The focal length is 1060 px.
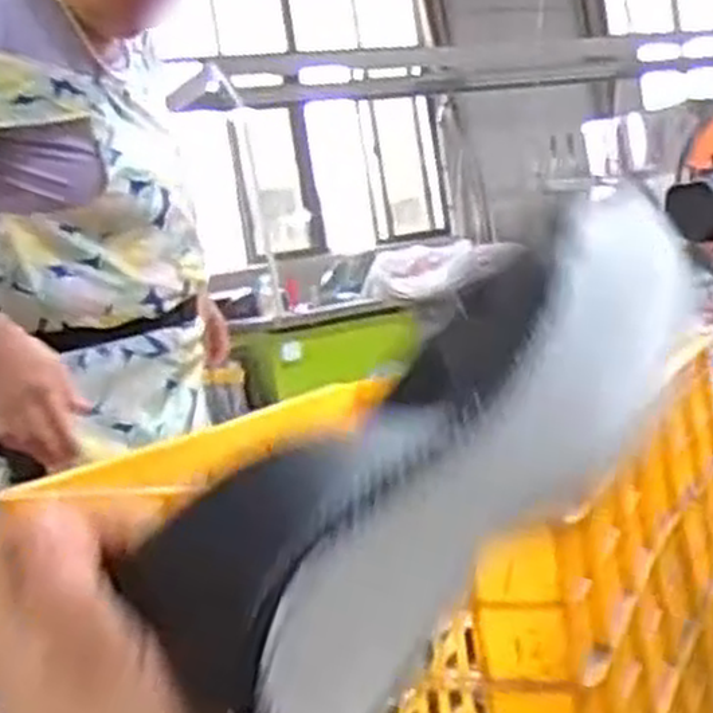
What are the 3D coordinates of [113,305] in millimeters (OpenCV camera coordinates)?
(-294, -62, 1263)

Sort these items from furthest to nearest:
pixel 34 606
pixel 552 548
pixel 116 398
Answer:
pixel 116 398, pixel 552 548, pixel 34 606

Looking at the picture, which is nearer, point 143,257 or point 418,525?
point 418,525

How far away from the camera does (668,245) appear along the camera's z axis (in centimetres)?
44.7

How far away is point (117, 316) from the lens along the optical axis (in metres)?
1.28

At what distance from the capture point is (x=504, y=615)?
570 millimetres

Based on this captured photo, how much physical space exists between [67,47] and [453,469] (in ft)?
3.53

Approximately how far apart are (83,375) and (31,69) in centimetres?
36.2

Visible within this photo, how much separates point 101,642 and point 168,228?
1084 mm

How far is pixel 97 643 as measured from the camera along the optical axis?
281mm

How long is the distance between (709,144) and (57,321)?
125.3 centimetres

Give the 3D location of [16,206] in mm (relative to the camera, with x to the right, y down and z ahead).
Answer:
(-400, -177, 1223)

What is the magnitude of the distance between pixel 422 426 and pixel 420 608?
2.20 inches

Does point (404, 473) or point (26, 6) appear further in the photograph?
point (26, 6)

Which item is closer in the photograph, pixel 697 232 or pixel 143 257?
pixel 143 257

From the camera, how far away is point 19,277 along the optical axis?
4.095ft

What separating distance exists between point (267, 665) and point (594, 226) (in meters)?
0.22

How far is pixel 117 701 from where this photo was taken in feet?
0.92

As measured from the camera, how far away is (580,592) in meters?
0.57

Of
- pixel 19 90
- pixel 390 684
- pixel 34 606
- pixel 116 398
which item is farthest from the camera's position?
pixel 116 398

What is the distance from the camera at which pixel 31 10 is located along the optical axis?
3.930ft

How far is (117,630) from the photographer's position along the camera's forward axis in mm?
285

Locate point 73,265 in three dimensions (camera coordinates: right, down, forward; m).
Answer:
(-0.341, -0.110, 1.253)
